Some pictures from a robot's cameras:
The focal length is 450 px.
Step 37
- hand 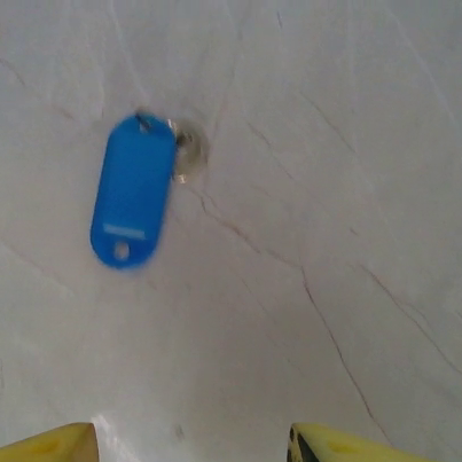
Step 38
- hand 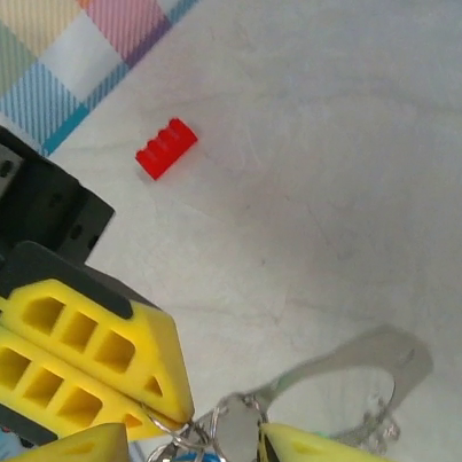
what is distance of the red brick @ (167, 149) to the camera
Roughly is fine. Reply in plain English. I'd estimate 473 millimeters.
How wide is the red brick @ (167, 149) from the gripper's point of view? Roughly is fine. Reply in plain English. I'd put it at 34 millimeters.
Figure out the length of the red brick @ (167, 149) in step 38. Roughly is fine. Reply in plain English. It comes to about 63 millimeters.
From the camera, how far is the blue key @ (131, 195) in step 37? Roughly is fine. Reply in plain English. It's roughly 136 millimeters from the lens.
